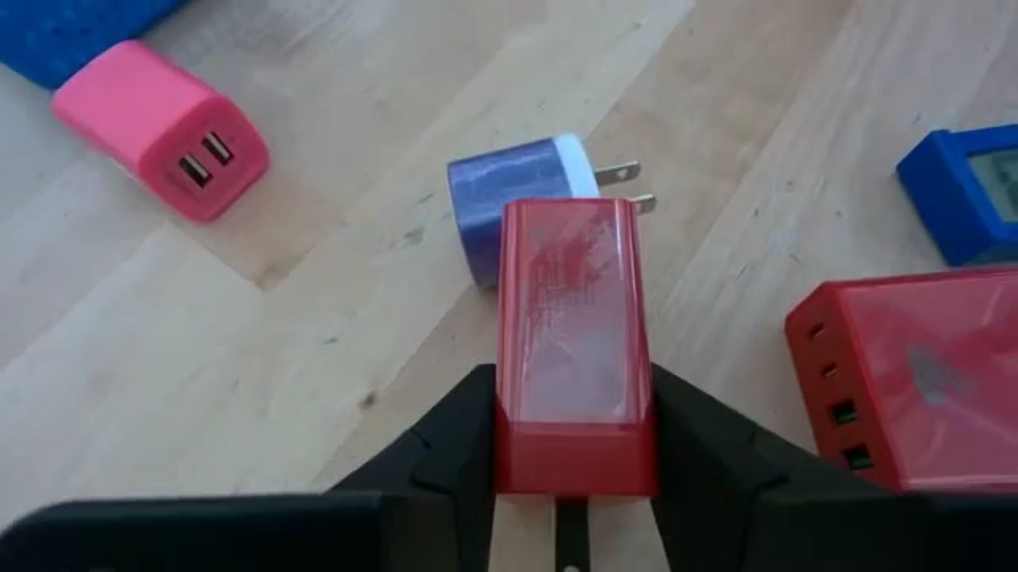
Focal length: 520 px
Would you mind estimating how wide the red block is? Tell me briefly.
I'd put it at 2.5 centimetres.
I want to know how far the pink charger located at (159,129) is from the small purple plug adapter located at (506,172). Tell me briefly.
They're about 9.2 centimetres apart.
Given the pink charger located at (159,129) and the wider red charger located at (913,374), return the one closer to the camera. Tell me briefly.
Going with the wider red charger.
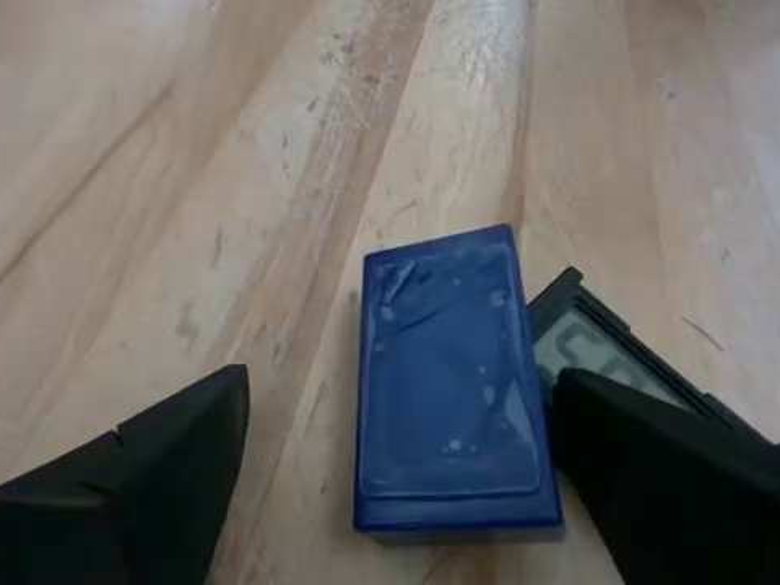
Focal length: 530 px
Would you mind estimating how wide the flat blue rectangular block is? Tell me briefly.
I'd put it at 3.3 centimetres.
